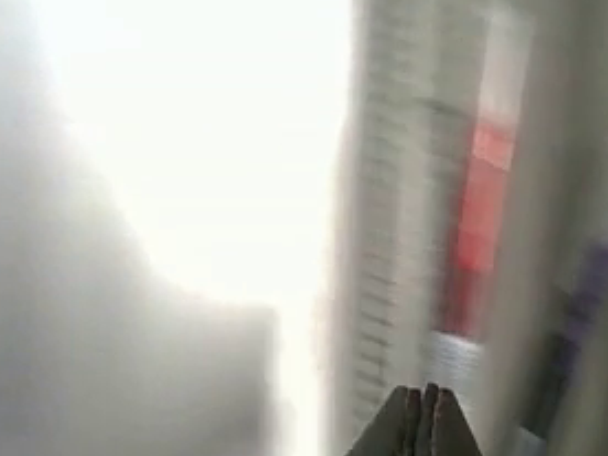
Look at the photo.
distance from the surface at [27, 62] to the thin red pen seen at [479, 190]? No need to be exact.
11 cm
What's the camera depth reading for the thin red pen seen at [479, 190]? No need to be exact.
23 cm
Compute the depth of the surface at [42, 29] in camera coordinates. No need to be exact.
21 cm
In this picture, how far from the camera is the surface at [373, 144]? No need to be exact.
23 cm
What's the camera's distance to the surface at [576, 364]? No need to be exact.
24 cm
